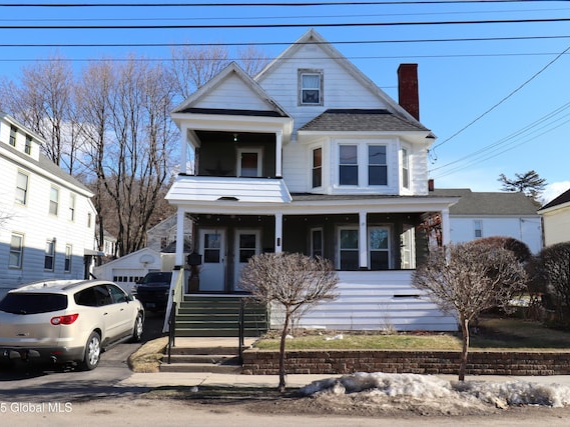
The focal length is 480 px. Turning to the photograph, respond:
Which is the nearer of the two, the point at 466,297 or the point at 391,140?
the point at 466,297

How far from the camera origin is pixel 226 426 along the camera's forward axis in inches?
244

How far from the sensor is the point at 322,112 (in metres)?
17.8

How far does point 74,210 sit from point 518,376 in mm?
25230

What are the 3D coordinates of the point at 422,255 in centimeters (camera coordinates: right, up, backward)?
(509, -156, -1760)

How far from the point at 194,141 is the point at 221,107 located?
2.05 metres

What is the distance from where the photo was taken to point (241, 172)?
17.8 metres

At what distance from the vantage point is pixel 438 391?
24.3ft

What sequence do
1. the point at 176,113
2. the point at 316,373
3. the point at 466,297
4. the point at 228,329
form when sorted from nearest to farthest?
the point at 466,297 → the point at 316,373 → the point at 228,329 → the point at 176,113

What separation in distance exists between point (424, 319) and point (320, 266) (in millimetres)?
5449

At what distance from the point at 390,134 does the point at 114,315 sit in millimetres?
10593

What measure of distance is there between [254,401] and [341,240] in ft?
32.1

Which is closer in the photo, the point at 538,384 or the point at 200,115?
the point at 538,384

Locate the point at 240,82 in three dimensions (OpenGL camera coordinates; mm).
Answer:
(-1486, 4435, -16096)

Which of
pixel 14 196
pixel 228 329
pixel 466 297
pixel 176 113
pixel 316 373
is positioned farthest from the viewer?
pixel 14 196

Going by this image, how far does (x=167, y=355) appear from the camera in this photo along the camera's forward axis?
412 inches

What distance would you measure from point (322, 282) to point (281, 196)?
21.9 feet

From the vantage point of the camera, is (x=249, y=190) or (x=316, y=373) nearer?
(x=316, y=373)

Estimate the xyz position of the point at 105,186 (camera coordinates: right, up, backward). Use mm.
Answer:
(-13581, 2053, -36225)

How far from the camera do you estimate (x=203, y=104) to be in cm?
1595

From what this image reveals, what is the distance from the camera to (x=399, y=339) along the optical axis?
1140 cm

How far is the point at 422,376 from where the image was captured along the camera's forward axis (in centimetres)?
786

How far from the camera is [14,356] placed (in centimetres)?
887
